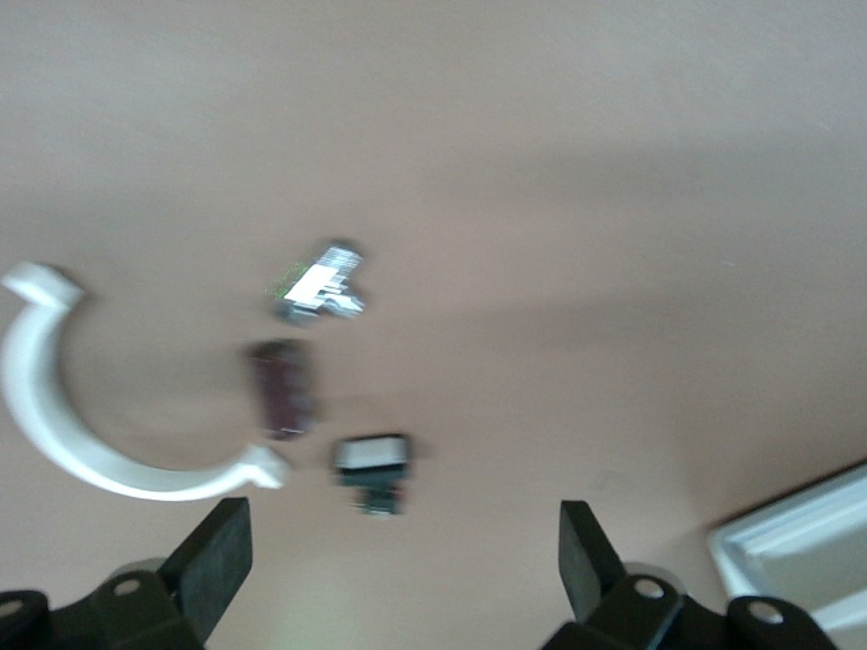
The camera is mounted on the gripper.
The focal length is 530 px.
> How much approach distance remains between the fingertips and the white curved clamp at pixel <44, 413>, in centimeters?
17.0 centimeters
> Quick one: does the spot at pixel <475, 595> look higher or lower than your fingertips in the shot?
lower
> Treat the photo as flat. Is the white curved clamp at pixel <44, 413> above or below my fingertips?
above
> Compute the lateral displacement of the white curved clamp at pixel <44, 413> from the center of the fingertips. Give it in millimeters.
left 243 millimeters
